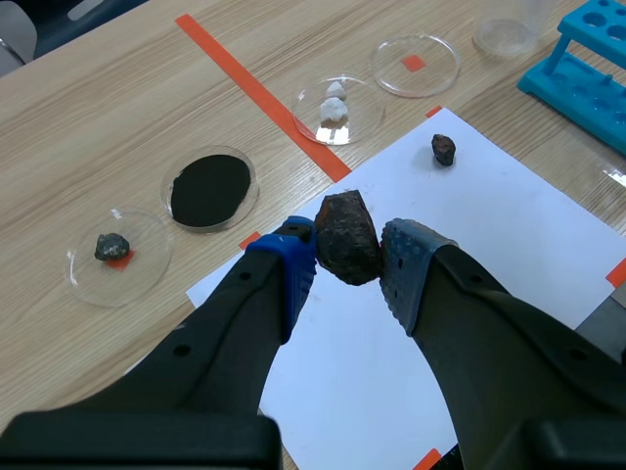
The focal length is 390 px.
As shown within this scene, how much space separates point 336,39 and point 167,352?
0.442 meters

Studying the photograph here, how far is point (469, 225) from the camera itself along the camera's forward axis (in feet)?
1.044

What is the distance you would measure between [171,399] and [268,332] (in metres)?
0.047

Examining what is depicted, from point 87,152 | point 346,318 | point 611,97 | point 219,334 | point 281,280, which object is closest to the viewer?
point 219,334

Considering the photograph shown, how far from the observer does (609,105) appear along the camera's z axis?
13.43 inches

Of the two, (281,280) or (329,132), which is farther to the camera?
(329,132)

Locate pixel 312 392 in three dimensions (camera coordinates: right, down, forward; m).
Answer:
(-0.003, 0.107, 0.272)

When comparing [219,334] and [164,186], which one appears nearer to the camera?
[219,334]

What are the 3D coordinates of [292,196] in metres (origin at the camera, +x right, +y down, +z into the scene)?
(-0.021, -0.041, 0.347)

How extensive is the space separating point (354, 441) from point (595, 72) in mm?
390

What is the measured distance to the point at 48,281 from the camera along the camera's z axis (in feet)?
1.092

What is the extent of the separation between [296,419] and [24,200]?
0.338 meters

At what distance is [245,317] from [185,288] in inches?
9.64

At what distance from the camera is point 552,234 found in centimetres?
30.8

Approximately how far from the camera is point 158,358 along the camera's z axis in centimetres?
7.5

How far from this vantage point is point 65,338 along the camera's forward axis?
0.308 m

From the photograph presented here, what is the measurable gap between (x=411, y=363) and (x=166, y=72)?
1.327ft

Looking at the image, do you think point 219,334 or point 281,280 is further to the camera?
point 281,280

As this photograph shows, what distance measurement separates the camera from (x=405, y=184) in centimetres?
34.2

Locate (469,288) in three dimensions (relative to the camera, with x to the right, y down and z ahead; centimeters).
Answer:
(3.9, 1.2, 9.8)

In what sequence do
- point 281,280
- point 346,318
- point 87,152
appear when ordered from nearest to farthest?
point 281,280 < point 346,318 < point 87,152

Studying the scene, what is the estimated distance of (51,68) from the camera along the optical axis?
463 millimetres

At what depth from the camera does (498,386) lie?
86mm
